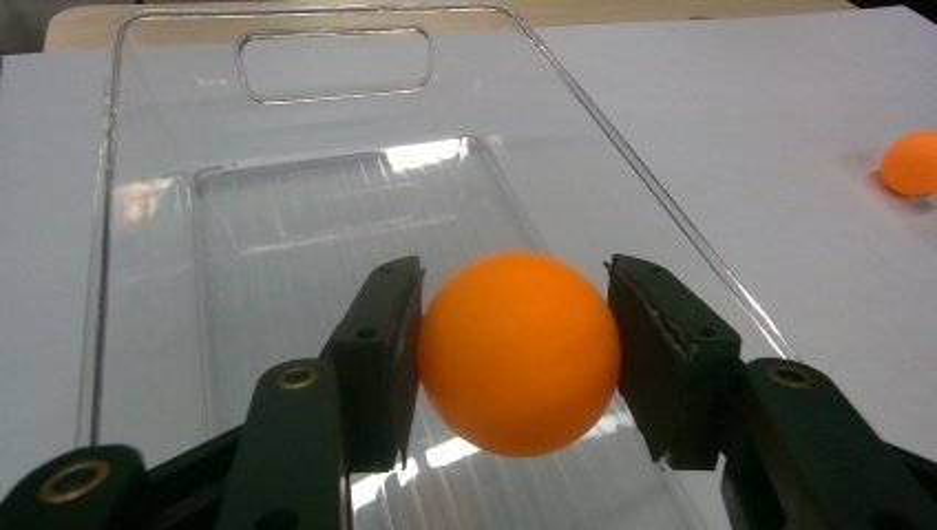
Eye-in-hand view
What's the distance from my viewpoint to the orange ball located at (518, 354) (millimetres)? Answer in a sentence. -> In this image, the depth of the orange ball located at (518, 354) is roughly 79 millimetres.
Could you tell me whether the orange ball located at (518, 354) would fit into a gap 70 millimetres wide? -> Yes.
